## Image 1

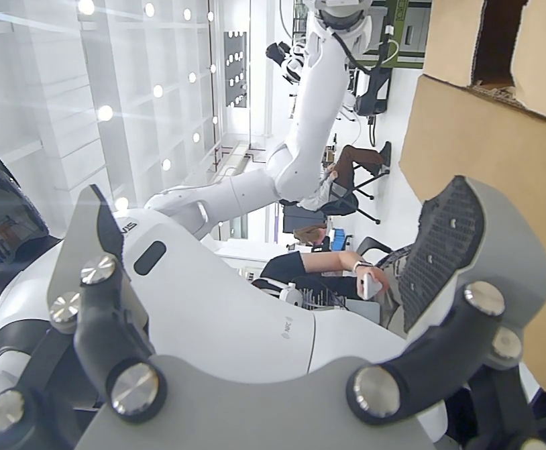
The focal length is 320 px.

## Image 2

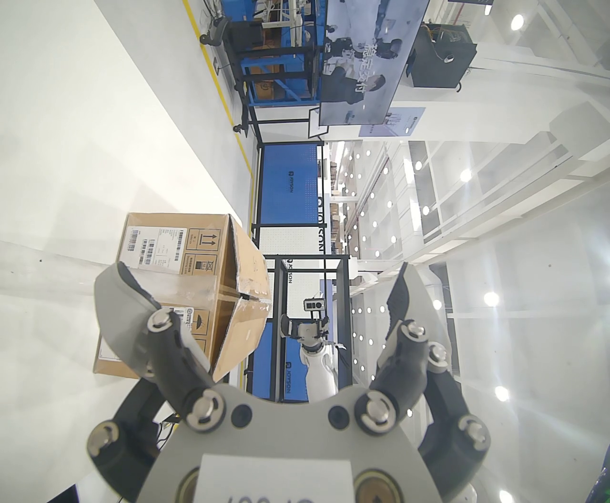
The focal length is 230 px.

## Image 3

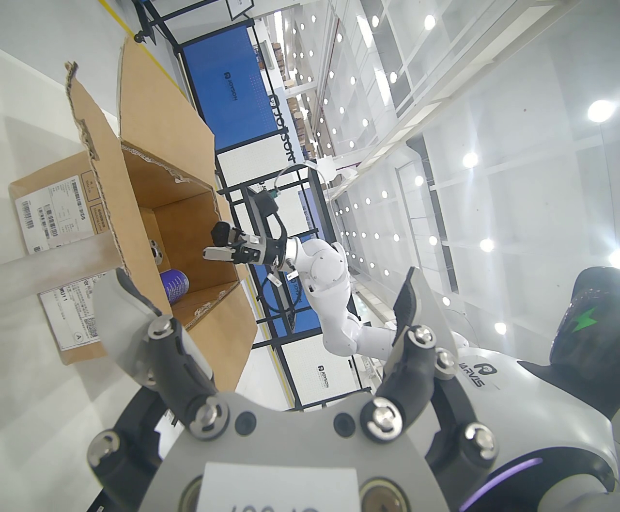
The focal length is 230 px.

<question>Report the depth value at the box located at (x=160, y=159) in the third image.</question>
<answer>The box located at (x=160, y=159) in the third image has a depth from the camera of 327 millimeters.</answer>
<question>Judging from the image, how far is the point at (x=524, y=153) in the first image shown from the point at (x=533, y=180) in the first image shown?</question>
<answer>The vector from the point at (x=524, y=153) in the first image shown to the point at (x=533, y=180) in the first image shown has a length of 18 millimeters.</answer>
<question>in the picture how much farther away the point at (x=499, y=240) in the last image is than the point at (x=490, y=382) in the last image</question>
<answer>Measured from the camera, the point at (x=499, y=240) in the last image sits behind the point at (x=490, y=382) in the last image by 2634 millimeters.</answer>
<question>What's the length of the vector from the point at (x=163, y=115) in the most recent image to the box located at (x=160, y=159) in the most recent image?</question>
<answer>The direct distance between the point at (x=163, y=115) in the most recent image and the box located at (x=160, y=159) in the most recent image works out to 65 millimeters.</answer>
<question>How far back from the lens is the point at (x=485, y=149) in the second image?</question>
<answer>The point at (x=485, y=149) in the second image has a depth from the camera of 4396 millimeters.</answer>
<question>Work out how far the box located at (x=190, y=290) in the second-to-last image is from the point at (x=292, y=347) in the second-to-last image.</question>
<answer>A straight line from the box located at (x=190, y=290) in the second-to-last image to the point at (x=292, y=347) in the second-to-last image would be 3119 millimeters long.</answer>
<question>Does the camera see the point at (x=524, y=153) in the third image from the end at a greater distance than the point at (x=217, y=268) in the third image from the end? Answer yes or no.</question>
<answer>no</answer>
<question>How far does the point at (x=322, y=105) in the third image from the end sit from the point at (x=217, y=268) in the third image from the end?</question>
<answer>Going straight from the point at (x=217, y=268) in the third image from the end to the point at (x=322, y=105) in the third image from the end covers 334 millimeters.</answer>
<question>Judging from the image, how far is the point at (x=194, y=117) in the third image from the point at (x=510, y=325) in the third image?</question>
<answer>Straight-line distance, the point at (x=194, y=117) in the third image to the point at (x=510, y=325) in the third image: 4482 millimeters.</answer>
